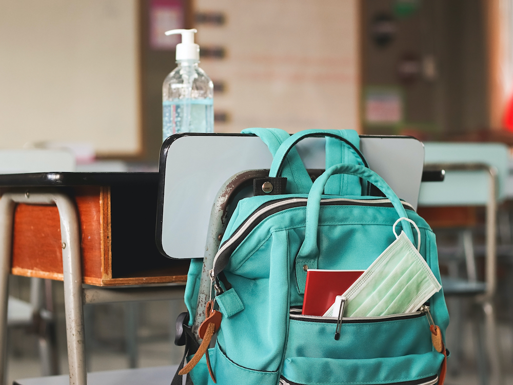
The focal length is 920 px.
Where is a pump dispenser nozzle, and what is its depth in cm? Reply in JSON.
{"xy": [185, 44], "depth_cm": 156.7}
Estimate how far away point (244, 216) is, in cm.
122.2
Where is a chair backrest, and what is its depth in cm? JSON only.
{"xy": [249, 152], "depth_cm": 128.9}
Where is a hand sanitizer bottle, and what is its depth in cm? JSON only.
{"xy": [186, 92], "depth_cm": 168.8}
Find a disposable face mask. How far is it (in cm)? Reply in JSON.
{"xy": [392, 282], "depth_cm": 123.8}
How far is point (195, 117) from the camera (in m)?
1.67
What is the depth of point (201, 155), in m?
1.25
